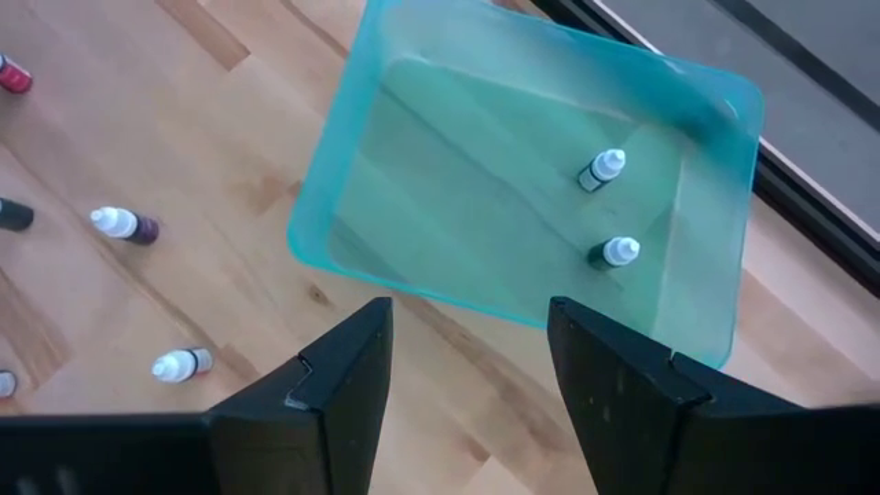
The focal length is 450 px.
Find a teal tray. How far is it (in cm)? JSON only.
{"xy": [447, 213], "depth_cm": 31.8}
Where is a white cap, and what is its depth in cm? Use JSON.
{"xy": [114, 220], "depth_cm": 26.2}
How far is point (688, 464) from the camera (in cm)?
6.0
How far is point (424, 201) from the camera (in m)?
0.319
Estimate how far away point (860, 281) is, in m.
0.327
